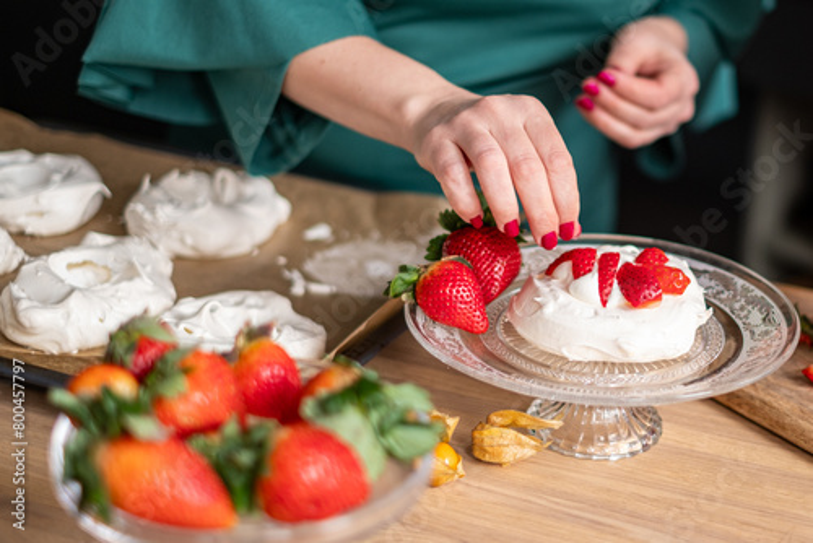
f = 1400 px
From the lens, the white cream swirl @ (608, 325) is about 74.2 centimeters away.
From the lens, the point at (660, 330) is about 74.1 centimeters away.
From the lens, the fresh strawberry @ (165, 483) is about 54.5 centimeters away.
From the lens, the strawberry with green leaf @ (376, 418) is about 57.3 centimeters away.
From the lens, the orange physalis husk @ (503, 444) is about 73.1 centimeters away.
From the lens, the cake stand foot @ (599, 430) is about 76.2 centimeters away.
The actual distance between the strawberry with green leaf @ (376, 418) and the cake stand foot @ (599, 430) is close to 22.3 centimeters.
Of the two, the point at (311, 18) and the glass cake stand @ (626, 387), the one nearest the camera is the glass cake stand @ (626, 387).
